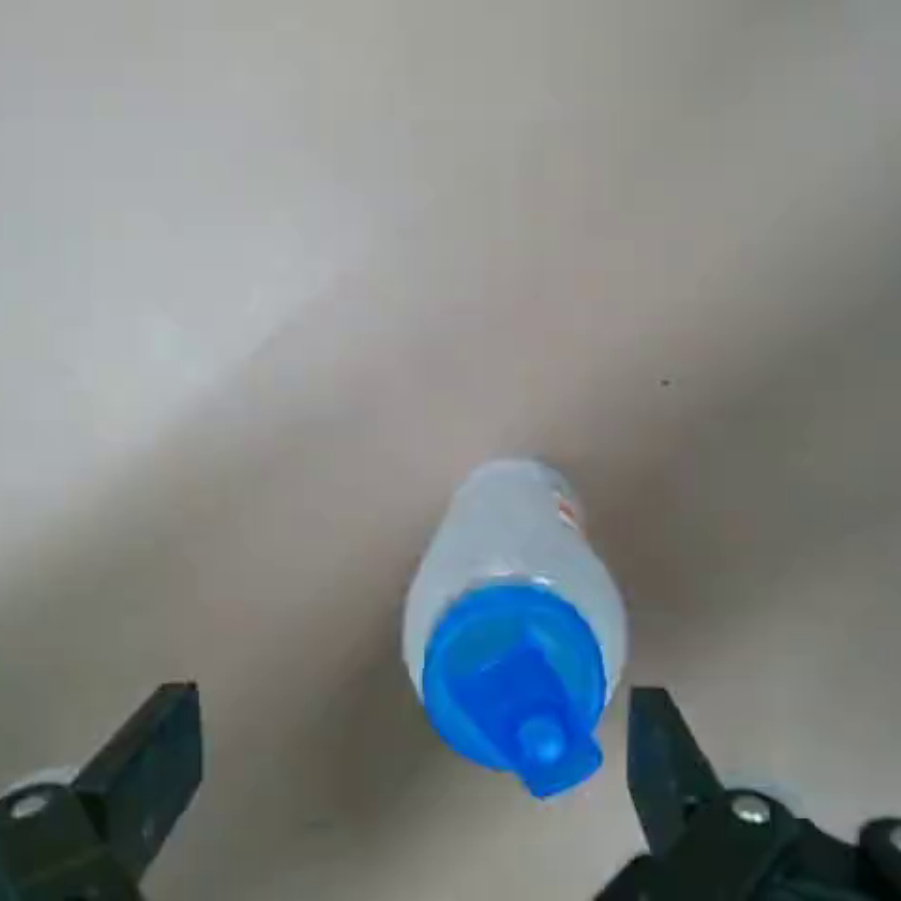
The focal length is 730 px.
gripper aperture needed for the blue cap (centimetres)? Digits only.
5.8
